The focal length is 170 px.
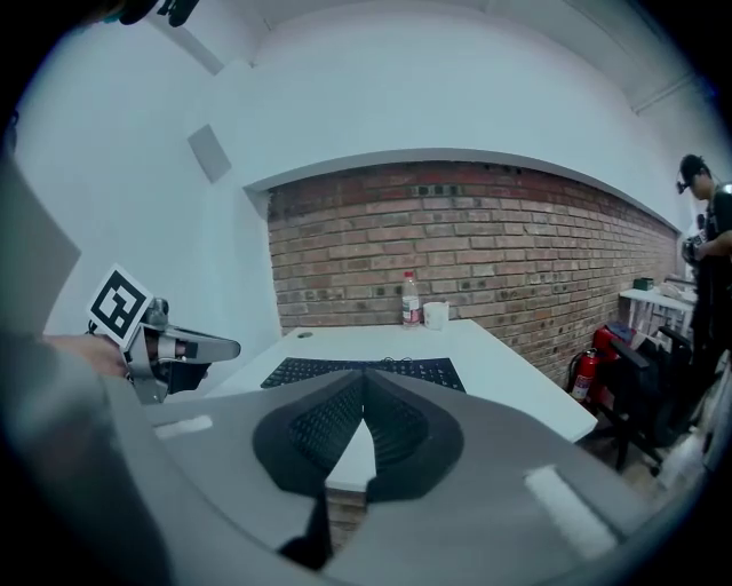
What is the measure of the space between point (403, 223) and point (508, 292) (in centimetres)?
56.2

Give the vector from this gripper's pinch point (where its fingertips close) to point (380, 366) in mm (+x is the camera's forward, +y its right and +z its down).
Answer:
(276, 39, 129)

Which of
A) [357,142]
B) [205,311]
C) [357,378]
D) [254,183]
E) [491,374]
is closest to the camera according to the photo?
[357,378]

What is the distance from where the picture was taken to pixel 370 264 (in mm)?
710

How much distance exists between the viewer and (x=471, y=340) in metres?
0.50

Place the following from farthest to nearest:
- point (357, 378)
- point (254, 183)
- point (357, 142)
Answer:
1. point (254, 183)
2. point (357, 142)
3. point (357, 378)

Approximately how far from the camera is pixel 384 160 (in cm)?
56.9

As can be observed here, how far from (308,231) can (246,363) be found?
61.3 centimetres

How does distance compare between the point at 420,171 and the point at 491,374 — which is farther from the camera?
the point at 420,171

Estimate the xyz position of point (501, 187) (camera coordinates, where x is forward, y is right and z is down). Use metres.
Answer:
(0.591, 0.601, -0.452)

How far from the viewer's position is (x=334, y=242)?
0.71 metres

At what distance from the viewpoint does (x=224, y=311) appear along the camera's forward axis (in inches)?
20.89

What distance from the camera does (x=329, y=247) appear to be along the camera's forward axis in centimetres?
72.1

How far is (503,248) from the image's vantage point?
24.78 inches

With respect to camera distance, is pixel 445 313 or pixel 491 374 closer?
pixel 491 374

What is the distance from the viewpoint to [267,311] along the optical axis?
2.380 feet

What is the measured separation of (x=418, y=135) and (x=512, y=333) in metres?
0.93

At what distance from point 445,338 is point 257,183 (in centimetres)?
94.0

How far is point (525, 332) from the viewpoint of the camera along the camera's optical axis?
2.160ft

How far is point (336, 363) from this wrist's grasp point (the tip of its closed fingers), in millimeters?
342

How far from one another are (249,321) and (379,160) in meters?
0.81

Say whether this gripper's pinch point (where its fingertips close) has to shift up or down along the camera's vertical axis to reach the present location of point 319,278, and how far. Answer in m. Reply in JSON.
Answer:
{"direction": "up", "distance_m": 0.096}

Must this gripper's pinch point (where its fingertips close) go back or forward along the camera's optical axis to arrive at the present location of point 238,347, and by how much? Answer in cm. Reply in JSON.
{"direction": "forward", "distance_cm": 8.5}

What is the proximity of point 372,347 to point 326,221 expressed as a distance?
1.776ft

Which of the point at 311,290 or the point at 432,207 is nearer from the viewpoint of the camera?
the point at 432,207

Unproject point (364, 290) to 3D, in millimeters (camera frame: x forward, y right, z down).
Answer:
(726, -10, 7)

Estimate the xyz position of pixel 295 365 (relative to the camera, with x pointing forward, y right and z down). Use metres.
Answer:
(0.412, -0.185, 0.201)
